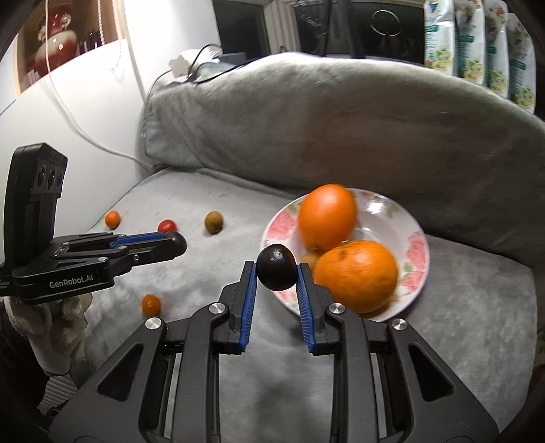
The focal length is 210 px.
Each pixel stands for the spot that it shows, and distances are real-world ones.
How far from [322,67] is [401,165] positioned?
0.457 feet

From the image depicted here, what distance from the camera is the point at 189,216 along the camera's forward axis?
32.6 cm

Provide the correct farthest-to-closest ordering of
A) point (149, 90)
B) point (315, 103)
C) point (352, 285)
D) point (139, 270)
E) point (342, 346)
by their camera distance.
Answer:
point (149, 90) > point (139, 270) > point (315, 103) > point (352, 285) > point (342, 346)

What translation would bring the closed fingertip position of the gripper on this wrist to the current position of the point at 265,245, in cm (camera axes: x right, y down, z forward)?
(-0.9, -0.5, 9.1)

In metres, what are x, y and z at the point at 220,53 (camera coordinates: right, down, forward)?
(-0.112, -0.343, 0.337)

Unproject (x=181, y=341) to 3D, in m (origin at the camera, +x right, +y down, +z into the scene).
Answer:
(-0.035, 0.048, 0.064)

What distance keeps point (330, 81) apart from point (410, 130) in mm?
98

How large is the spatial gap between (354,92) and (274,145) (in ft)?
0.419

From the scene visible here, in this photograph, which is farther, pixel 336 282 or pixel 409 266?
pixel 409 266

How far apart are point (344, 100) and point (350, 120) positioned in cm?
2.3

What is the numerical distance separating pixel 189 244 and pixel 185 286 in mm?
69

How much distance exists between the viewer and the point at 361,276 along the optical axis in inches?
5.22

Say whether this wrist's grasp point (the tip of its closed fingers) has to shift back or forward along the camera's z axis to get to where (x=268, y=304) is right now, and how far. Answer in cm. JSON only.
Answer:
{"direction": "forward", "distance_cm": 7.1}

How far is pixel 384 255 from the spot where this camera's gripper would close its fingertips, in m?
0.084

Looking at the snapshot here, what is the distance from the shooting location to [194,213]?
33.0cm

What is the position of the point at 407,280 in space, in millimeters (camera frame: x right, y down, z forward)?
(128, 62, 165)

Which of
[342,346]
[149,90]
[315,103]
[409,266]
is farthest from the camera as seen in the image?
[149,90]

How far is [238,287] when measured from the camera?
0.309 feet

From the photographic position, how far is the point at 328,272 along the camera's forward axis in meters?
0.150

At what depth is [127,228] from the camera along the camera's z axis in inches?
13.07

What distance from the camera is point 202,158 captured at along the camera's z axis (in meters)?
0.409

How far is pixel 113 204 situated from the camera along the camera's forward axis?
0.413 metres

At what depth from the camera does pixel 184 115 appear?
34.7 cm

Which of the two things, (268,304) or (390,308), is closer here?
(390,308)

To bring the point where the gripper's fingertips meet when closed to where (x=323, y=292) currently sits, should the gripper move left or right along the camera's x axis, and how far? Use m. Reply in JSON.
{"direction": "right", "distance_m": 0.022}

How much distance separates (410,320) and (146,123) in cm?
59.4

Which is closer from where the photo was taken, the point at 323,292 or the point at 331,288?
the point at 323,292
